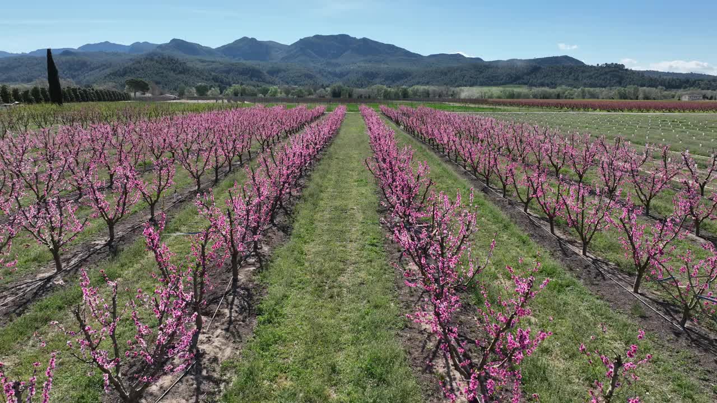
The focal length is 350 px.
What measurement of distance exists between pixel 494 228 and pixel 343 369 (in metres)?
7.45

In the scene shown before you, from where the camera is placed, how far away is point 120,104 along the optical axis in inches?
2021

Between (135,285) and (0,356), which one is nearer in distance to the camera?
(0,356)

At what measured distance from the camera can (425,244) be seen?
25.3 feet

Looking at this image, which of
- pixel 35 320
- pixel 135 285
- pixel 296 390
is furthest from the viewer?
pixel 135 285

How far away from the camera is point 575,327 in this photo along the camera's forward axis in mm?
6461

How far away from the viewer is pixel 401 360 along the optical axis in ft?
18.5

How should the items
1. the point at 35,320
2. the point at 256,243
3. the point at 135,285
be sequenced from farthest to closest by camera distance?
the point at 256,243, the point at 135,285, the point at 35,320

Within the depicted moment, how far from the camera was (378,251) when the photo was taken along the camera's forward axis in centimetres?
967

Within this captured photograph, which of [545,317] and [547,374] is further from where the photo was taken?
[545,317]

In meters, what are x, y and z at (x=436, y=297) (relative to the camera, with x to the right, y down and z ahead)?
(1.29, 1.59, 5.78)

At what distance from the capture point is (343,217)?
12.4 meters

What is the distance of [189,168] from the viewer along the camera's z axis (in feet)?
46.8

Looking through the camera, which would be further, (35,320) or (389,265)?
(389,265)

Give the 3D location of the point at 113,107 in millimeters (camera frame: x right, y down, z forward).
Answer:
(-30524, -11783, 43531)

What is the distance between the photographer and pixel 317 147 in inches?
775

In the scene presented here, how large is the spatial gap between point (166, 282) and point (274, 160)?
893 cm

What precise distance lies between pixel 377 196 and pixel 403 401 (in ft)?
33.9

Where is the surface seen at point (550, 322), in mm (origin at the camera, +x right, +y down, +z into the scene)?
(3641, 2291, 6617)

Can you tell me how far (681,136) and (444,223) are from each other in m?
36.8

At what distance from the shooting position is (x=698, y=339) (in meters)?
6.07

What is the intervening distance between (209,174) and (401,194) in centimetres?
1178

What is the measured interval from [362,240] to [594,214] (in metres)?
6.35
